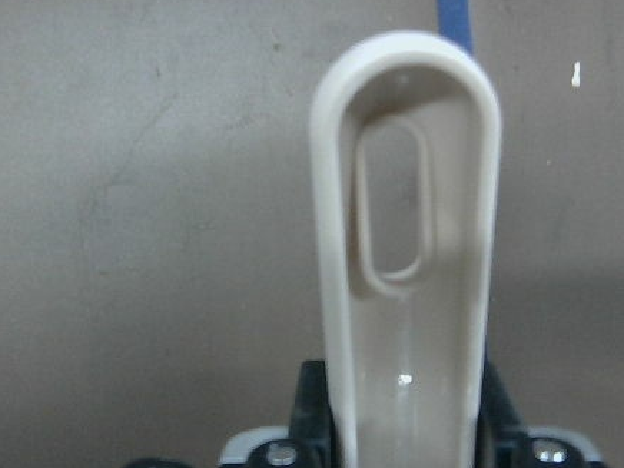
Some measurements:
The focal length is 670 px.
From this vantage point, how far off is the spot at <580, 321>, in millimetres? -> It's about 217 mm away.
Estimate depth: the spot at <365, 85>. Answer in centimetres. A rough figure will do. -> 12 cm.
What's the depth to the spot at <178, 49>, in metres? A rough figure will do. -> Its depth is about 0.22 m.
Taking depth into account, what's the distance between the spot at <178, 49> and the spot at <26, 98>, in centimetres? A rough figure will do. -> That's roughly 5 cm.
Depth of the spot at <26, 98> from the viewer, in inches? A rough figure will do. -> It's 9 in away.
